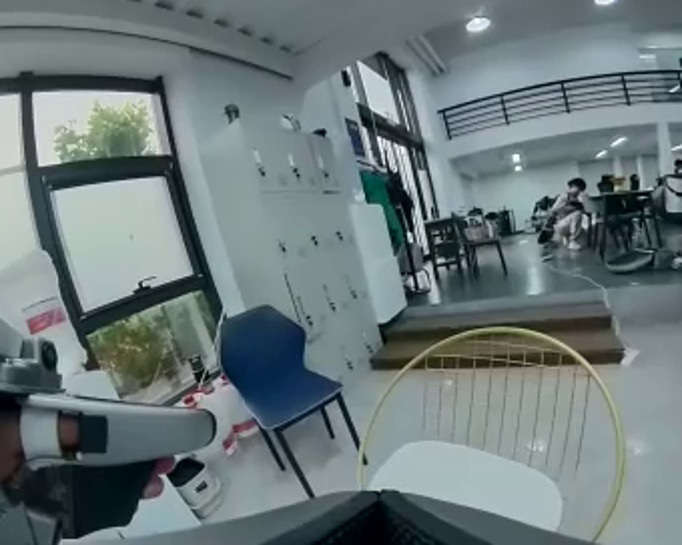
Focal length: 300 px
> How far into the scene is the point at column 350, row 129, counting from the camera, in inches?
137.6 in.
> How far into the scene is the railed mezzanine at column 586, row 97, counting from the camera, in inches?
169.9 in.
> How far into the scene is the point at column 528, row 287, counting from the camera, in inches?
92.3 in.
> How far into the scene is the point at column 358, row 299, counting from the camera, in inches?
88.9 in.
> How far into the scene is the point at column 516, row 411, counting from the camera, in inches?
48.4 in.
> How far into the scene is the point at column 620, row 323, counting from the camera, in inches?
66.5 in.
